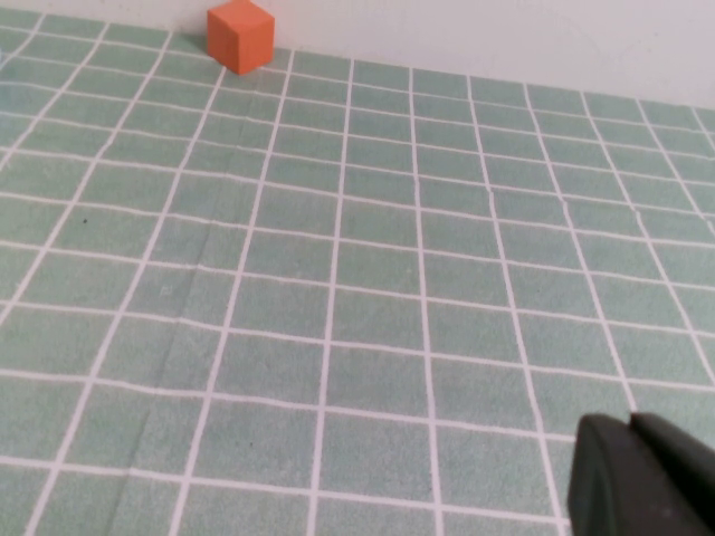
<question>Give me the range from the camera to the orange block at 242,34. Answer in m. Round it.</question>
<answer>0.50</answer>
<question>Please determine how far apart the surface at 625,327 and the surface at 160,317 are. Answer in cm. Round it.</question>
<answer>24</answer>
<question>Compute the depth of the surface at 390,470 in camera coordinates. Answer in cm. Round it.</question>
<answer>28</answer>
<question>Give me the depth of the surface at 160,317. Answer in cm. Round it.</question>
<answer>32</answer>
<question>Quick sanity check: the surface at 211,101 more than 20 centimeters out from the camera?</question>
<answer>yes</answer>
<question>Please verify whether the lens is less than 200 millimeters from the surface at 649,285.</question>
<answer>no</answer>
